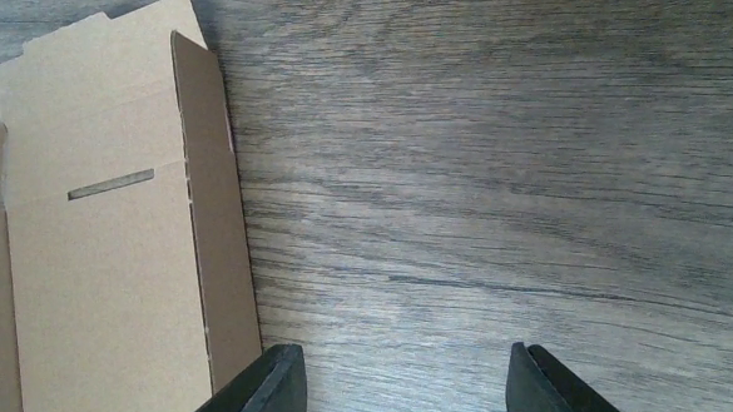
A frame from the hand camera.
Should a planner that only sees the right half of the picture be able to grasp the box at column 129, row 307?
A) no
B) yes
A) no
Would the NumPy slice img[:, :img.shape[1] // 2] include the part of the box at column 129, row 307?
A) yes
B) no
A) yes
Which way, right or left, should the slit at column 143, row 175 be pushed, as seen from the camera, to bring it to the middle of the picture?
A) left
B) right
B) right
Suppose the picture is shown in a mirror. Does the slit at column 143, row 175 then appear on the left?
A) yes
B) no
B) no
